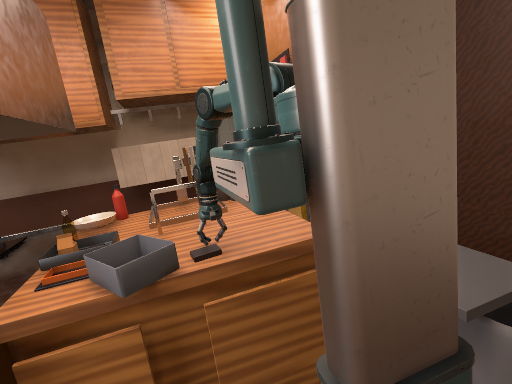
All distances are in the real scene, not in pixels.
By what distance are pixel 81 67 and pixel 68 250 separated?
6.397 ft

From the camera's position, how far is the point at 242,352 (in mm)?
896

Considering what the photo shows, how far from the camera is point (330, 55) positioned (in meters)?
0.289

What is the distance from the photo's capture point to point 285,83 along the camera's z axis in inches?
22.11

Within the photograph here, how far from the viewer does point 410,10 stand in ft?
1.008

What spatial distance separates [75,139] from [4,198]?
93.0 cm

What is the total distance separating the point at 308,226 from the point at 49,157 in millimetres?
3160

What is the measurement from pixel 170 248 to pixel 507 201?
6.192 ft

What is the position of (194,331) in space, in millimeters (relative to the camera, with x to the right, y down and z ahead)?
(-197, 447, 904)

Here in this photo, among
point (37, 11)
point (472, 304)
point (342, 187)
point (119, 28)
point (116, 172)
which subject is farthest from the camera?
point (116, 172)

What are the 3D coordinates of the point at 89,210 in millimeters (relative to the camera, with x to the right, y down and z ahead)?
(-1888, 210, 3202)

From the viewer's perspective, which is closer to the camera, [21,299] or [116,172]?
[21,299]

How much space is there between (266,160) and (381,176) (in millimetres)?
135

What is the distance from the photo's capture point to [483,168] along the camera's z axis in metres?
1.719

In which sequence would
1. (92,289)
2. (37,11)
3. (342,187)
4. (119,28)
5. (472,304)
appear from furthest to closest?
(119,28) → (37,11) → (472,304) → (92,289) → (342,187)

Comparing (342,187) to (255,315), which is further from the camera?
(255,315)

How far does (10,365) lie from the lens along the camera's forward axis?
741 mm

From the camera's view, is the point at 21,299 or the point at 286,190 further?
the point at 21,299

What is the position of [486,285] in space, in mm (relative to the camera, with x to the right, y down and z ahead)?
(782, 317, 958)

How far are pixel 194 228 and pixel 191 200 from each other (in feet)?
1.901

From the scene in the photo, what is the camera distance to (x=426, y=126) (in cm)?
33.7

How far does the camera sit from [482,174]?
5.679 feet

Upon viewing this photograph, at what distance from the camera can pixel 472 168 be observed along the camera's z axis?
1780 millimetres
